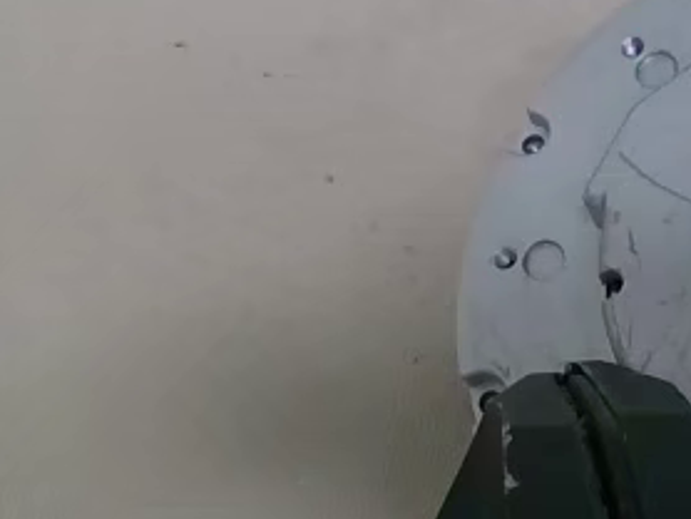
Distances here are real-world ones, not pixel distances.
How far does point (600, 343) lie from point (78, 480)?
66 mm

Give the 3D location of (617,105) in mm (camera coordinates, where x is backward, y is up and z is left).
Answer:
(-120, 19, -34)

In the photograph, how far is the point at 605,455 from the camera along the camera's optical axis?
0.077 meters

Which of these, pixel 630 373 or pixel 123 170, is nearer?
pixel 630 373

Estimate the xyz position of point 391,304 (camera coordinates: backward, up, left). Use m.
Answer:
(-0.136, -0.006, -0.007)

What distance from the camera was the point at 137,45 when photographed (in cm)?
16.0

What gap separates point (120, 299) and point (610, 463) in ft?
0.264

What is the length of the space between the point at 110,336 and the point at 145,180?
0.025m

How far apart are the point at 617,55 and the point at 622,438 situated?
0.211 ft

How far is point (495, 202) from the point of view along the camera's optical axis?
120 millimetres

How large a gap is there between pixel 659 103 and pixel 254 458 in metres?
0.067

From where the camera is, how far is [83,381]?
131 millimetres

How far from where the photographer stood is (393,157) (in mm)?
148

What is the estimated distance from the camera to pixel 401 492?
12.2 centimetres

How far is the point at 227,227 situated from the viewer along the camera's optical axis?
0.142 metres

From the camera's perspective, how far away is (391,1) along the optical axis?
0.164 meters

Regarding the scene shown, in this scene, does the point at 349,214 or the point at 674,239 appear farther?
the point at 349,214

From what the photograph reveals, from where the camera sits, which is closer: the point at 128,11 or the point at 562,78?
the point at 562,78

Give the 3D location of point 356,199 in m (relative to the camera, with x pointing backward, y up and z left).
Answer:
(-0.144, 0.009, -0.002)

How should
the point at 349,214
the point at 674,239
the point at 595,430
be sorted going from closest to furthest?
the point at 595,430
the point at 674,239
the point at 349,214

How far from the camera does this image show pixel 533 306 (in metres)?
0.111

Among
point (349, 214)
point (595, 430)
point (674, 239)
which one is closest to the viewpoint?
point (595, 430)
